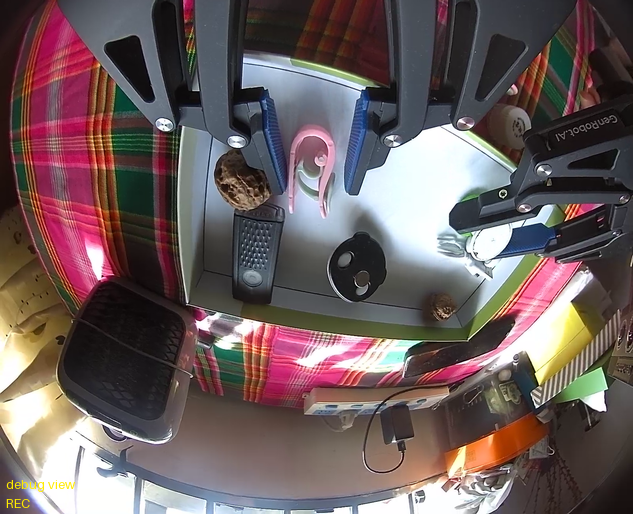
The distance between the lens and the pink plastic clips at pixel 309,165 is 0.115 meters.
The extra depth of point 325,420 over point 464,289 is 0.175 meters.
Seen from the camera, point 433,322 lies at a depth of 0.195 meters.
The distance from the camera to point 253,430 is 0.350 meters.
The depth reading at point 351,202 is 0.143 meters.
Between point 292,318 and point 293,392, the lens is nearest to point 292,318.
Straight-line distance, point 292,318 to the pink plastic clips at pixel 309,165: 0.102 meters.
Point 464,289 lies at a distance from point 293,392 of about 0.289 meters.
